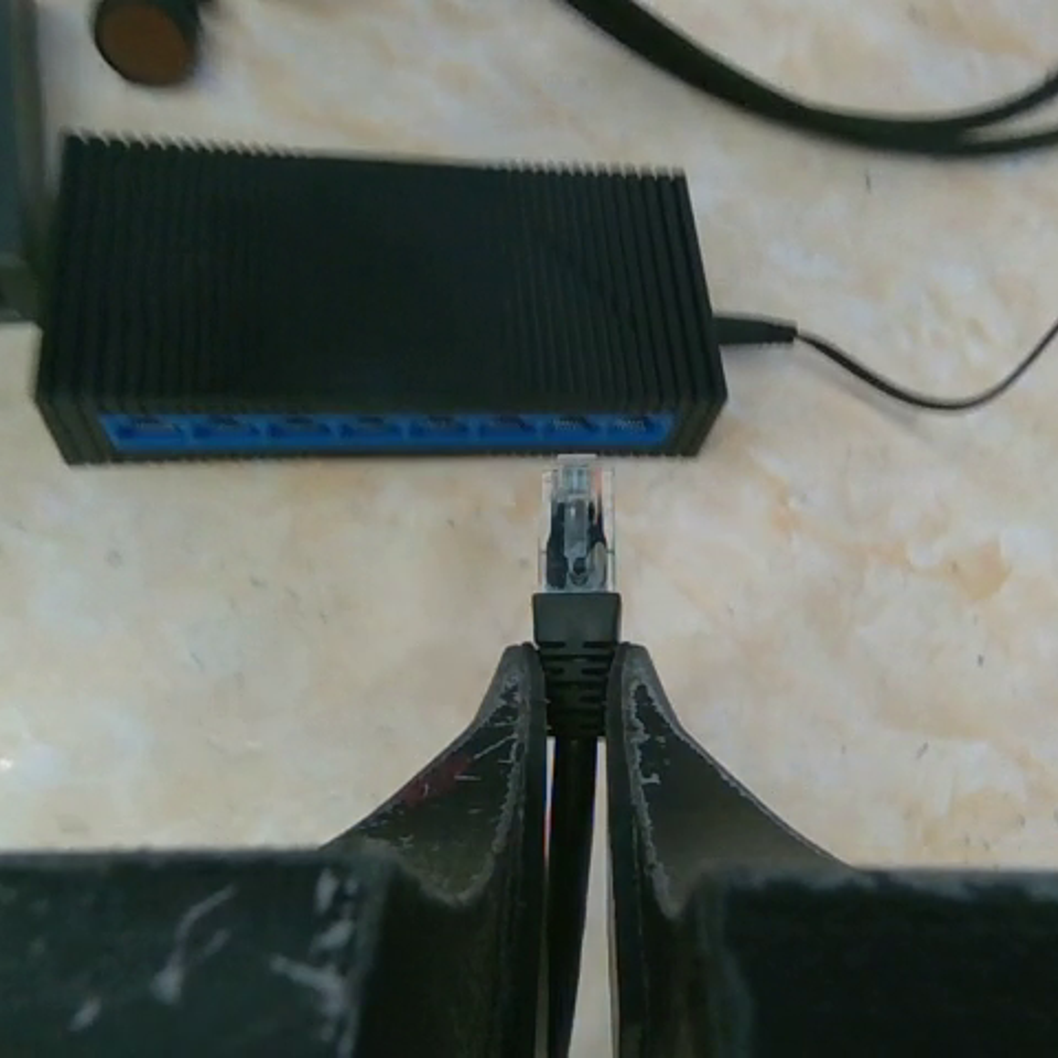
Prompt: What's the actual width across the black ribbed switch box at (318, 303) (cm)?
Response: 6.7 cm

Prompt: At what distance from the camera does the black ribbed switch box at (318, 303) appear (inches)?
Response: That's 7.8 in.

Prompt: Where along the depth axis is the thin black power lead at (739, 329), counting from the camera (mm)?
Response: 232 mm.

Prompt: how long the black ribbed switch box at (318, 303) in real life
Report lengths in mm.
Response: About 138 mm.

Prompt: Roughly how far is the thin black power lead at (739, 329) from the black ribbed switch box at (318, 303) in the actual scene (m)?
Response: Best guess: 0.098 m.

